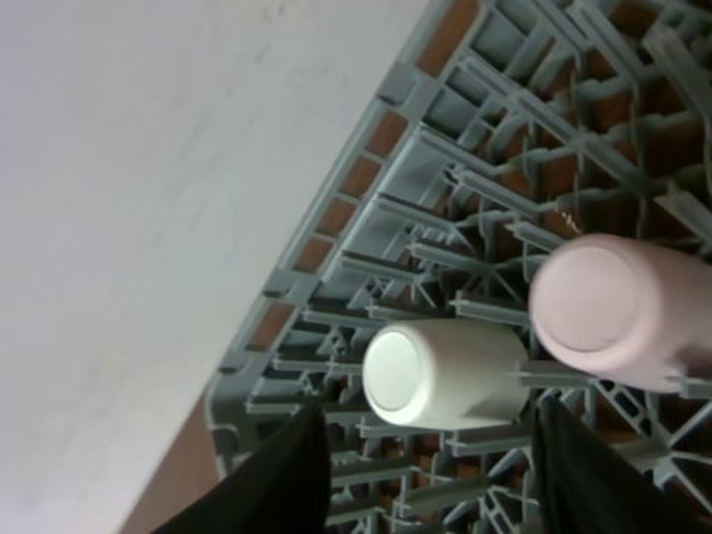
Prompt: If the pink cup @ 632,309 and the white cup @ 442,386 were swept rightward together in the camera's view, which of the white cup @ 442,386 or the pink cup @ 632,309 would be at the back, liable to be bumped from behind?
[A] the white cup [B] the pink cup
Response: [A]

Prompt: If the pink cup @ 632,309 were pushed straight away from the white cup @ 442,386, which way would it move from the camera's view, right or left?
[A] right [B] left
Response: [A]

